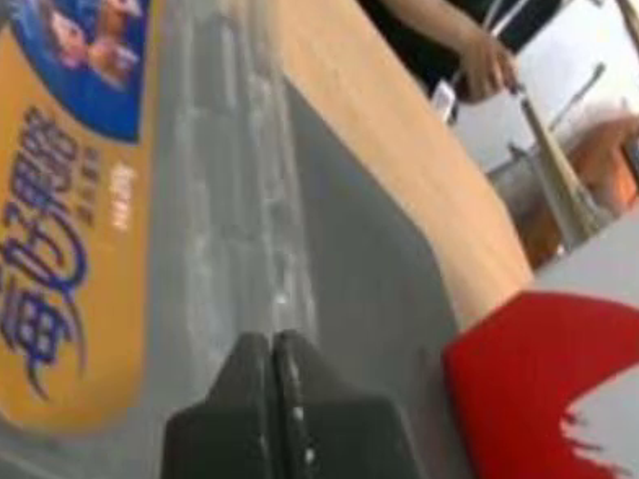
In camera coordinates, pixel (250, 59) has a depth of 39.3cm.
Seen from the camera, pixel (233, 473) lies at a depth of 11.4cm.
The camera is separated from pixel (286, 302) by 30.0cm.
From the camera, pixel (592, 54) is more distant than pixel (281, 220) by 269.5cm.
